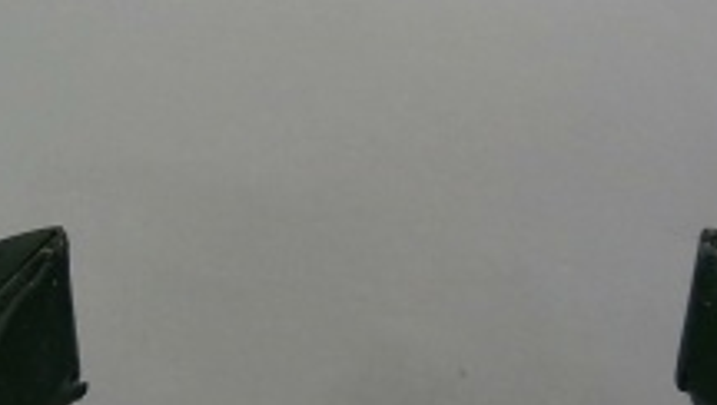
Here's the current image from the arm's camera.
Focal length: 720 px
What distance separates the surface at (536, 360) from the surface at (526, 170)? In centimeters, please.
About 6.2 centimeters, straight-line.

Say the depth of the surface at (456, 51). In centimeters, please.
The camera is 25.1 centimeters from the surface at (456, 51).

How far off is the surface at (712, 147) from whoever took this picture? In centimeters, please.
22.7 centimeters or so.

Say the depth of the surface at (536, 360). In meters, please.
Somewhere near 0.176 meters.

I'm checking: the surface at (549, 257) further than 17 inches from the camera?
No.

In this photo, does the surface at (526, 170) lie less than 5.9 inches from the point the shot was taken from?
No.

